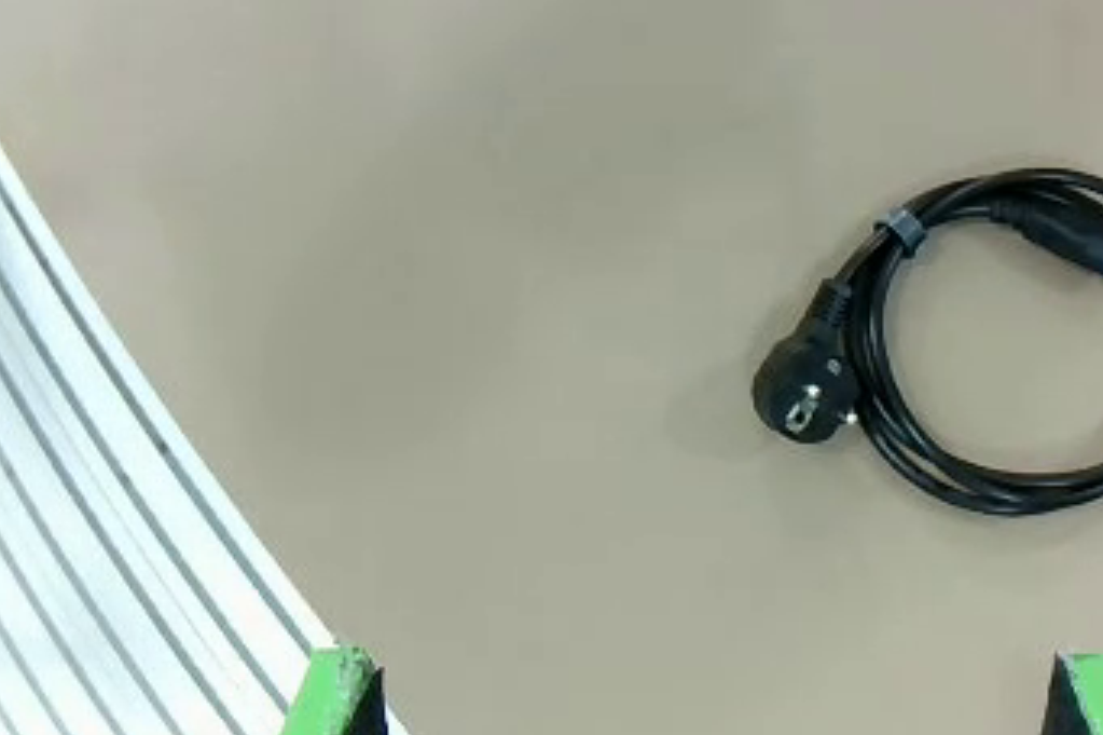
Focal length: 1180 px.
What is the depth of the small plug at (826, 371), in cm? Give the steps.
Actual size ~ 3.4 cm
Opposite edges: (787, 340), (858, 397)
Size in pixels = sqrt((858 - 787)**2 + (397 - 340)**2) = 91 px
Distance = focal length * actual size / size in pixels = 1180 * 3.4 / 91 = 44.1 cm
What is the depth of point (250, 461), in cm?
46.9
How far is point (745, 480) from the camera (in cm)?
46.2
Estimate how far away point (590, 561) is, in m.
0.456
